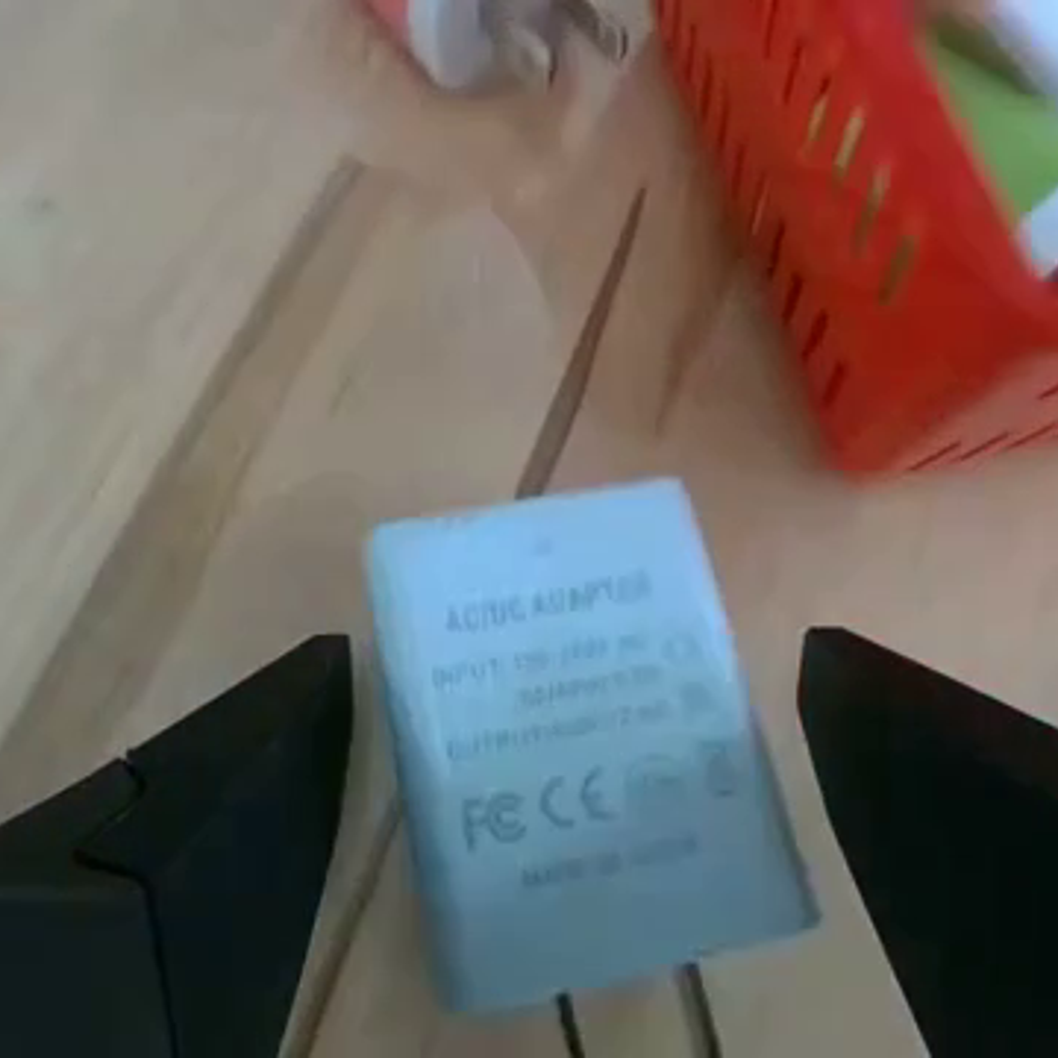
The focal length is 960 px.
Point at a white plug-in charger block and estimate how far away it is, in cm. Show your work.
Location: (603, 841)
Edge pixels: (544, 496), (631, 976)
Size in pixels = sqrt((631 - 544)^2 + (976 - 496)^2) = 488 px
True size: about 4.6 cm
Distance from the camera = focal length * true size / size in pixels = 960 * 4.6 / 488 = 9.0 cm
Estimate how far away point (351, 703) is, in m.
0.11
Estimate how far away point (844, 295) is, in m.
0.12
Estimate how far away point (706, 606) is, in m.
0.10
